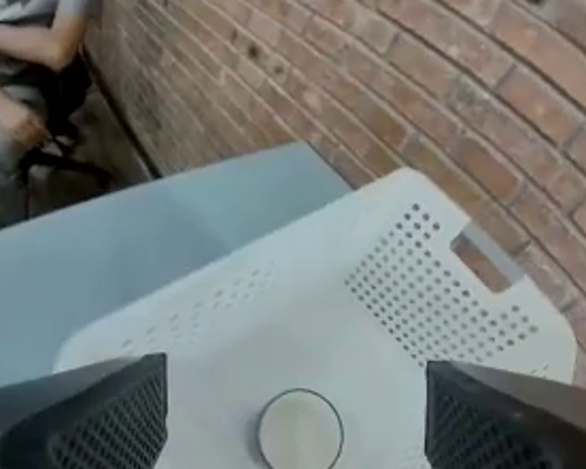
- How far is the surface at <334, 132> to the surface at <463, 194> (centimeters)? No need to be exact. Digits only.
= 26
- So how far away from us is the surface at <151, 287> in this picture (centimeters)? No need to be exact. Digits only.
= 38
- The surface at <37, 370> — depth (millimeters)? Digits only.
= 283
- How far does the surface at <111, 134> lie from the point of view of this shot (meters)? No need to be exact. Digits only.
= 1.44
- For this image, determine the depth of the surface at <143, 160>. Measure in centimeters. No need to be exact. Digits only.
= 135
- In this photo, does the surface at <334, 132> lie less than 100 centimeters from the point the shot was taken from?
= Yep.
